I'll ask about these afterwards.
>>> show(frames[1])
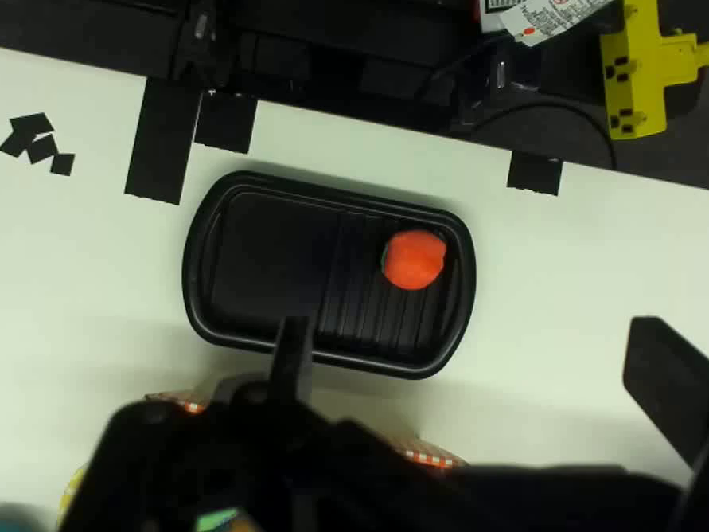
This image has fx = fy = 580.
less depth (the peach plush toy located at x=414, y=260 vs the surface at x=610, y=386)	peach plush toy located at x=414, y=260
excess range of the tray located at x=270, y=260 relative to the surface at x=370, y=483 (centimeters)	45.3
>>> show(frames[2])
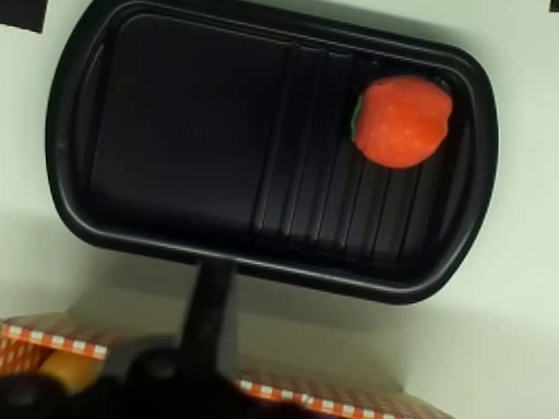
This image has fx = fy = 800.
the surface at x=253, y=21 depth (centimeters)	44.7
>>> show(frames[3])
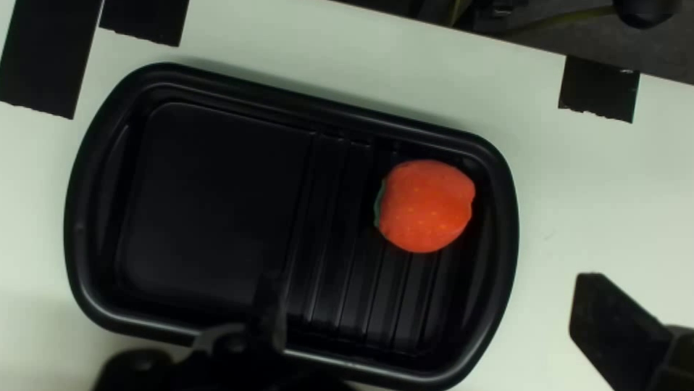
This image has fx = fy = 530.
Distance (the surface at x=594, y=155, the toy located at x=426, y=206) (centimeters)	13.7
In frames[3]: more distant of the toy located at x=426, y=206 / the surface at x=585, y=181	surface at x=585, y=181
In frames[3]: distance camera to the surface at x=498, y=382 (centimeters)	33.6
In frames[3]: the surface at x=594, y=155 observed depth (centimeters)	34.7
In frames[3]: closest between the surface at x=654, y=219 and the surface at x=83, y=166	surface at x=83, y=166
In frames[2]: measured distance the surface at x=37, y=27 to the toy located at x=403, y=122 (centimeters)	22.5
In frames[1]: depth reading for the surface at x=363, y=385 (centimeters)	55.2
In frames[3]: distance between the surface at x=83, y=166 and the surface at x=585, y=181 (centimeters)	30.5
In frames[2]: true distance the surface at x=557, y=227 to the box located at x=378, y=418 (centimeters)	18.1
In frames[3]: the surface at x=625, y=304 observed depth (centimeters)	13.6
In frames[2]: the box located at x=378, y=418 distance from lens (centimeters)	40.1
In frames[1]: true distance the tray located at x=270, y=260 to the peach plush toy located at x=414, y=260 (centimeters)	13.7
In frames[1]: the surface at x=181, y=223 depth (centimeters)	53.5
